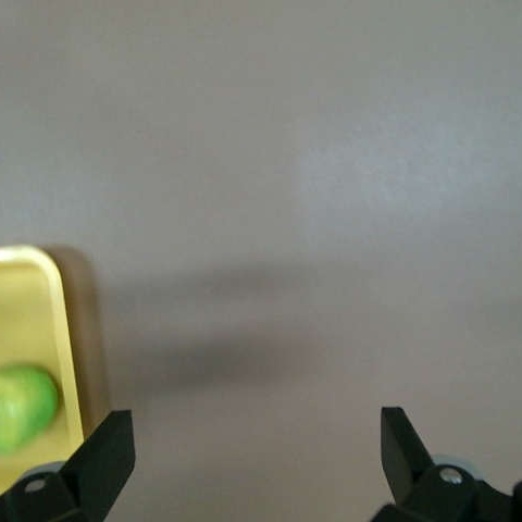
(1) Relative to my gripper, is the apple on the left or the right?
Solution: left
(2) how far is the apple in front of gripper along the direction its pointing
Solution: approximately 21.2 centimetres
